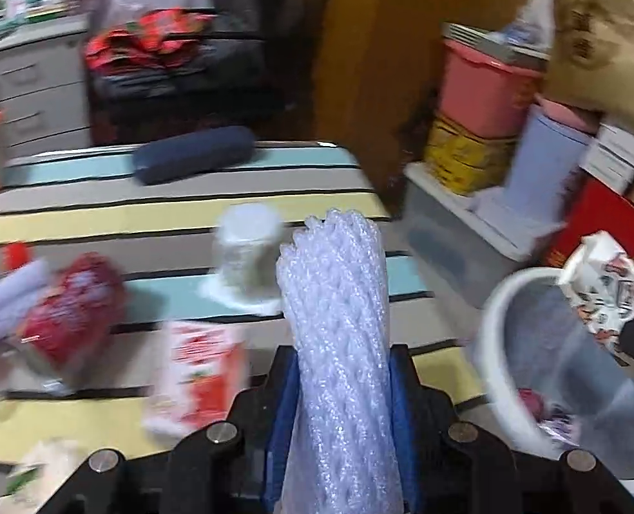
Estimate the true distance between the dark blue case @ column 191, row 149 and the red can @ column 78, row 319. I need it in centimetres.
approx. 24.5 cm
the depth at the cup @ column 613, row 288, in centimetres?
approx. 14.6 cm
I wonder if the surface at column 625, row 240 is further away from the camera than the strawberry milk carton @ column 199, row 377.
yes
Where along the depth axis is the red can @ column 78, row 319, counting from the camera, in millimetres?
approx. 200 mm
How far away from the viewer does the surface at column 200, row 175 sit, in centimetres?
approx. 40.2 cm
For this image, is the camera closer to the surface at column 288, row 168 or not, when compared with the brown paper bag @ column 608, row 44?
yes
